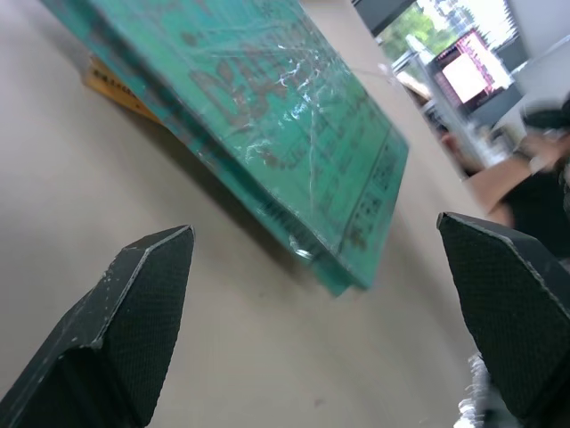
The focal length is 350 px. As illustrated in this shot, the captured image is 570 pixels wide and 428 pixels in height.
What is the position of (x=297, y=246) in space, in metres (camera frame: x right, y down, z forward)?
(0.006, 0.016, 0.174)

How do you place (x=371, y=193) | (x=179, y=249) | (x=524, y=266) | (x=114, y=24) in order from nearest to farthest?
1. (x=524, y=266)
2. (x=179, y=249)
3. (x=114, y=24)
4. (x=371, y=193)

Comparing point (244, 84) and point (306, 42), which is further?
point (306, 42)

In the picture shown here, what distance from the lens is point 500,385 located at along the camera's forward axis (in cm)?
7.4

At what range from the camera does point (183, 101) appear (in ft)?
0.468

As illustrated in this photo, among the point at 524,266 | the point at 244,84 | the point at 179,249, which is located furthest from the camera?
the point at 244,84

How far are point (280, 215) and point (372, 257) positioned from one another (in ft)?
0.215

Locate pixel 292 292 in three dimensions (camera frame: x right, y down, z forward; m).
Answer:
(0.004, 0.041, 0.188)

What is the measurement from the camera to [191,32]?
0.530 feet

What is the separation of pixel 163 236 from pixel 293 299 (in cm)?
11.6

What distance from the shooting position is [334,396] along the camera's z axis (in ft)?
0.568

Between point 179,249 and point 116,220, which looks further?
point 116,220

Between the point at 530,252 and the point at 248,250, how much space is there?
0.422 ft

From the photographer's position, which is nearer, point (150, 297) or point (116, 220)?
point (150, 297)

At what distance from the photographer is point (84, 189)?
13.4 centimetres

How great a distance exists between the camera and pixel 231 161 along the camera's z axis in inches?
6.15

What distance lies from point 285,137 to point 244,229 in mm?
52

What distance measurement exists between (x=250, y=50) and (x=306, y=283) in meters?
0.133

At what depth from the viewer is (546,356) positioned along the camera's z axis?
6.0 centimetres

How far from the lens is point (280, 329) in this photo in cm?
17.0

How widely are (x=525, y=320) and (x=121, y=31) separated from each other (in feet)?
0.523

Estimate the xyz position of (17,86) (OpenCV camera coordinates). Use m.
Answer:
(-0.103, -0.049, 0.133)

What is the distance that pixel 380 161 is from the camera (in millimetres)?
265
